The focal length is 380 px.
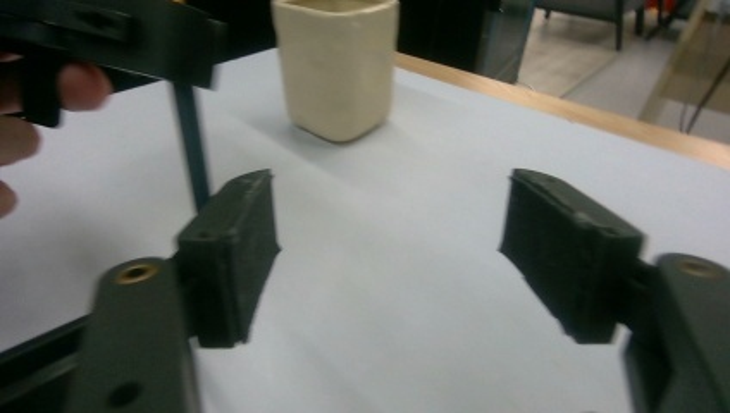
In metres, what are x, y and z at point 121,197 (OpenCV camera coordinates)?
(-0.182, -0.007, 0.278)

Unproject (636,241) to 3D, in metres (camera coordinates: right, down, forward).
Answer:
(0.051, 0.007, 0.069)

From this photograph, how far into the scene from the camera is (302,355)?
0.18 metres

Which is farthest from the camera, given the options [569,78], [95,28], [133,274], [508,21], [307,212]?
[569,78]

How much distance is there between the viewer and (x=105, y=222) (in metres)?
0.26

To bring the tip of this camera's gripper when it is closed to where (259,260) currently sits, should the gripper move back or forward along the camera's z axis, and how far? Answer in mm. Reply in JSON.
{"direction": "back", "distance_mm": 26}

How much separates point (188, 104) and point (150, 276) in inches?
3.33

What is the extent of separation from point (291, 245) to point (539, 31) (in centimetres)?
364.9

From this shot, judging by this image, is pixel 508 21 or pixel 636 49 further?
pixel 636 49

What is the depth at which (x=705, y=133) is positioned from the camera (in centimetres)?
169.3

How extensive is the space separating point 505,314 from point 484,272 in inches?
1.15

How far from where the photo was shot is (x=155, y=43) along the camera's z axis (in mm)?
110

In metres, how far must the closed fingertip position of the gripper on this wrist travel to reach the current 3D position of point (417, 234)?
0.14

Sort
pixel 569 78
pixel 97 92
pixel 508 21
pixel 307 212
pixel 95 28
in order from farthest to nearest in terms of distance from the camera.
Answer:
1. pixel 569 78
2. pixel 508 21
3. pixel 307 212
4. pixel 97 92
5. pixel 95 28

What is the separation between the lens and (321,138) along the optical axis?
34.4cm

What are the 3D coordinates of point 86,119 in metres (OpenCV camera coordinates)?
(-0.277, -0.087, 0.371)

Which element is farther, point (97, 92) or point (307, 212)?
point (307, 212)

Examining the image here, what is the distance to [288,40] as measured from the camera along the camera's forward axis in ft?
0.96

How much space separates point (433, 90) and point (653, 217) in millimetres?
252

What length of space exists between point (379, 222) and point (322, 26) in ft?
0.48

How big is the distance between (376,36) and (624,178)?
227 mm

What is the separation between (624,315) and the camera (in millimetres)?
74

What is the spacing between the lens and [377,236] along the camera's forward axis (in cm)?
24.7

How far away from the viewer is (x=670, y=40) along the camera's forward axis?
9.761 ft

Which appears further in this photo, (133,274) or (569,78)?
(569,78)

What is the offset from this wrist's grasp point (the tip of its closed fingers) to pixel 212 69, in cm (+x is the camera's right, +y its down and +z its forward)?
(-6.0, -5.3, 1.3)

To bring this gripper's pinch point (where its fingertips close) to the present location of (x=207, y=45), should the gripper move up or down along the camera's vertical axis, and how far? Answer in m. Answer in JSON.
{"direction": "up", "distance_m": 0.059}
